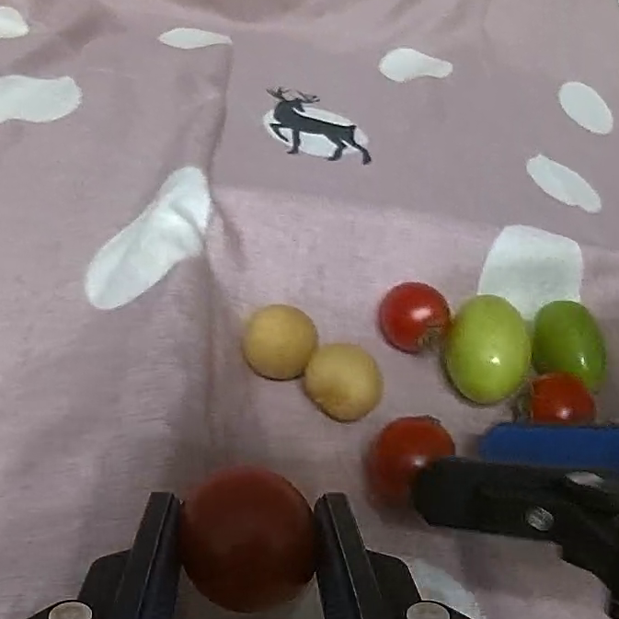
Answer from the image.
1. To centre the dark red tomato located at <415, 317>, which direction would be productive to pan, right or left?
right
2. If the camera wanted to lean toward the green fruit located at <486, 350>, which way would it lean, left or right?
right
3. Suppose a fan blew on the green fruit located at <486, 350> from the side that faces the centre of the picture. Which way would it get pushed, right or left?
right
